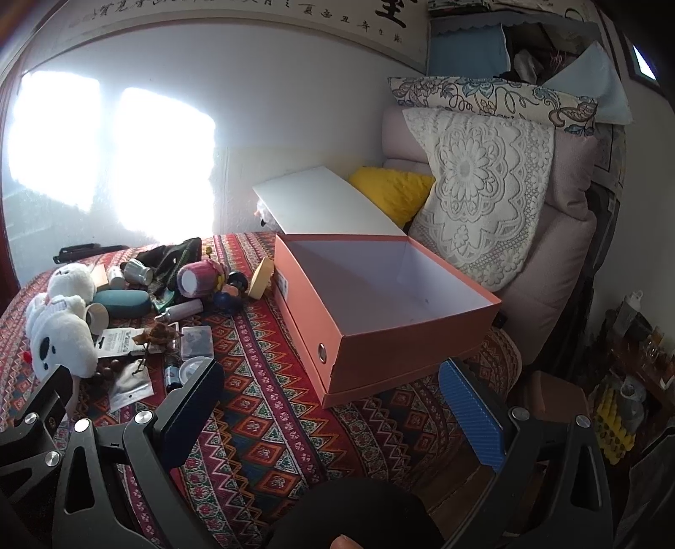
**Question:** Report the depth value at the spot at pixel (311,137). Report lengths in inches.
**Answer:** 35.3 in

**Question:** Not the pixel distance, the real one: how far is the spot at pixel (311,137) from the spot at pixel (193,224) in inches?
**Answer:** 22.2 in

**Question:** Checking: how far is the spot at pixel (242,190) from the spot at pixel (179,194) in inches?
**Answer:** 9.5 in

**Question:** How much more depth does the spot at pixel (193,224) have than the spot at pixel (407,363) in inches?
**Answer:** 19.4 in

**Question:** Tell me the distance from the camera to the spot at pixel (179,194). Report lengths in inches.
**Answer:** 30.1 in

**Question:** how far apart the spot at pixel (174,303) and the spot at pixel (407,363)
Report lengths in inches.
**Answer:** 17.3 in

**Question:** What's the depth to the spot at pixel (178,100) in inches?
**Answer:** 23.1 in

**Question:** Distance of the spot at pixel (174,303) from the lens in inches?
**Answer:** 17.6 in

